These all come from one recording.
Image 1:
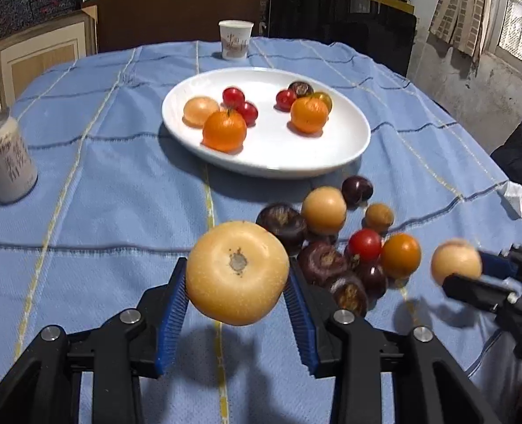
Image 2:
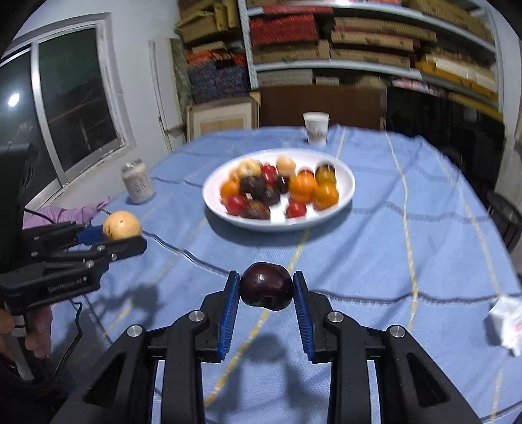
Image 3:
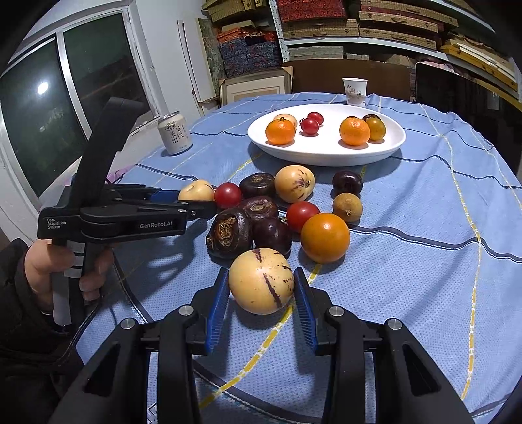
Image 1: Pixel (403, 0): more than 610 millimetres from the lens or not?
Yes
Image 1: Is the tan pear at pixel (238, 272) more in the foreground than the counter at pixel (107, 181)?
Yes
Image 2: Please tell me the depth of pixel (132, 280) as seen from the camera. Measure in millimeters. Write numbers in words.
Two hundred forty-eight millimetres
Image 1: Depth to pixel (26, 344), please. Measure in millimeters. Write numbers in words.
One hundred twenty-seven millimetres
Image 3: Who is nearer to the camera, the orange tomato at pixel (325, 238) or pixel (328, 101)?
The orange tomato at pixel (325, 238)
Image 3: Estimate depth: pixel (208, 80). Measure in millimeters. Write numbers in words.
One thousand three hundred sixty-one millimetres
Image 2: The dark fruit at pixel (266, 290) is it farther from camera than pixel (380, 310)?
No
